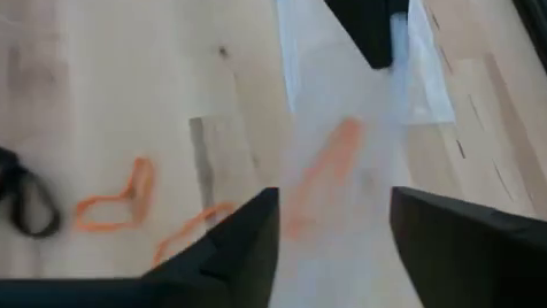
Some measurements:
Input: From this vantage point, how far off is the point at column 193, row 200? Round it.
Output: 29 centimetres
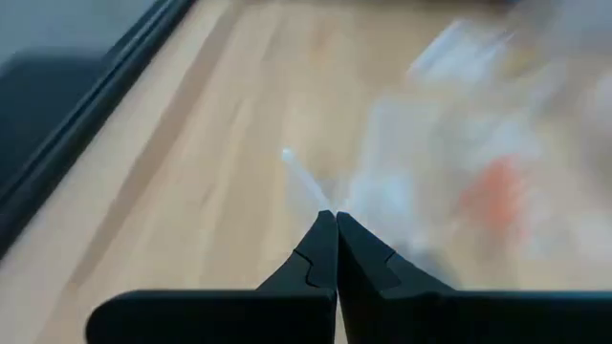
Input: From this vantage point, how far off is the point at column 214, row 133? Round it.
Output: 32 centimetres
